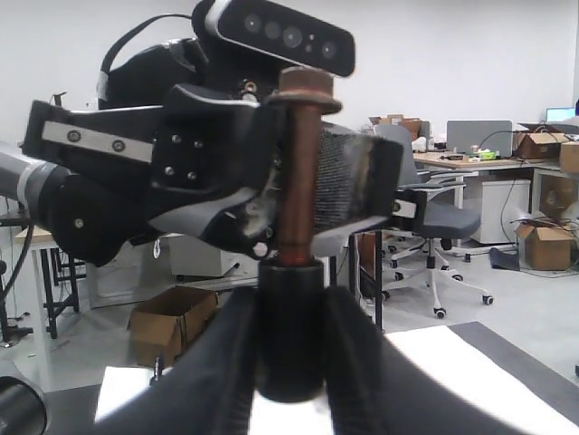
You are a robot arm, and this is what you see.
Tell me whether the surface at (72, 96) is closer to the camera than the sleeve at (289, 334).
No.
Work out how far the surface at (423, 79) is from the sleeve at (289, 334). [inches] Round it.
~192in.
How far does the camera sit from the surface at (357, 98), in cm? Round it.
~463cm.
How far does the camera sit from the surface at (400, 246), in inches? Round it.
~137in.
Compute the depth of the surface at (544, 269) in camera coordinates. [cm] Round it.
~305cm.
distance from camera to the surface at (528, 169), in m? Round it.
~3.46m.
